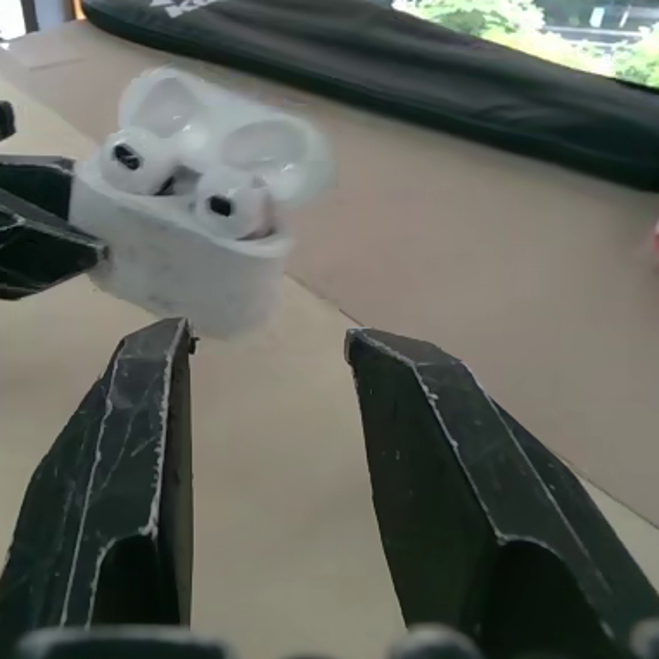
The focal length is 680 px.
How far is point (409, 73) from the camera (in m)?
0.492
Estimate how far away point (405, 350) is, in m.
0.085
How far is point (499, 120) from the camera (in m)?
0.437
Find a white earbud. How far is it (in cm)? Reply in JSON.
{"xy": [137, 159], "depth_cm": 16.9}
